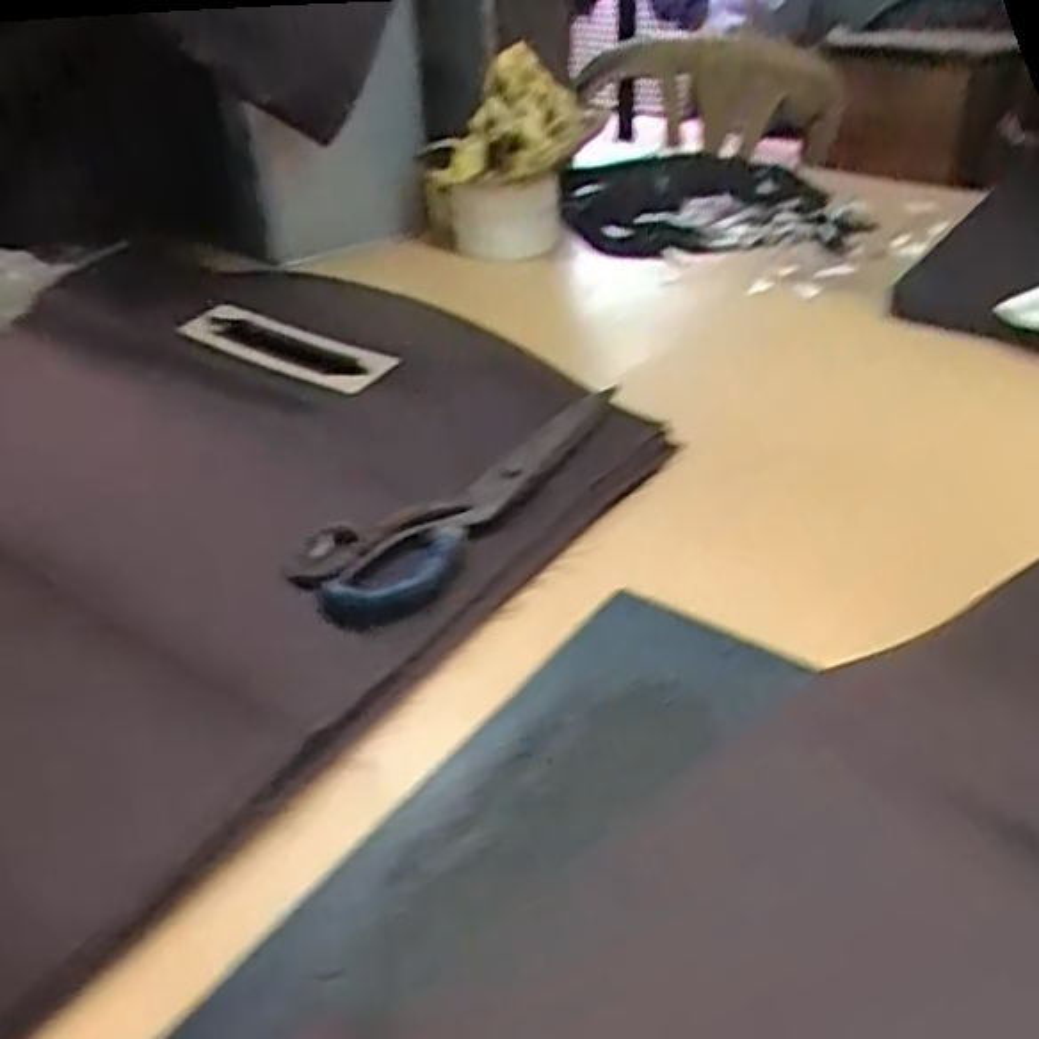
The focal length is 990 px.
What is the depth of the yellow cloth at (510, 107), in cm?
81.4
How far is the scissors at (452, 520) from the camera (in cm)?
52.6
